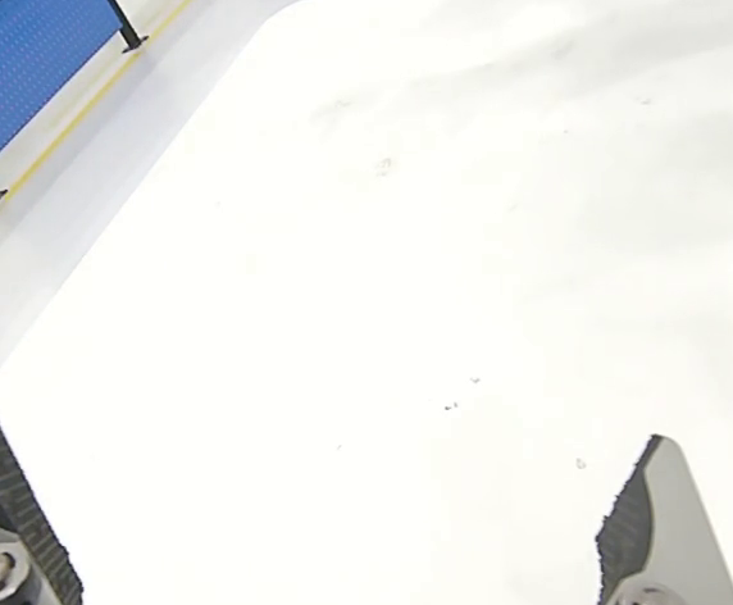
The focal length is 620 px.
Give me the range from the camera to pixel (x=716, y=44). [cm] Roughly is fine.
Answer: Roughly 48 centimetres.
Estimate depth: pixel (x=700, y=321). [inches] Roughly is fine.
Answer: Approximately 13 inches.
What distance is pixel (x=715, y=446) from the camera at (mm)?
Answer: Close to 269 millimetres.
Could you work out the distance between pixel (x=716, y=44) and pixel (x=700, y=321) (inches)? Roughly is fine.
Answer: Just about 10 inches.
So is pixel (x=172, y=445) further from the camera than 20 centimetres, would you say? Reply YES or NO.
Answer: YES
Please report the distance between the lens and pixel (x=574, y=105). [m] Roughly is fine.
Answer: Its depth is about 0.49 metres.
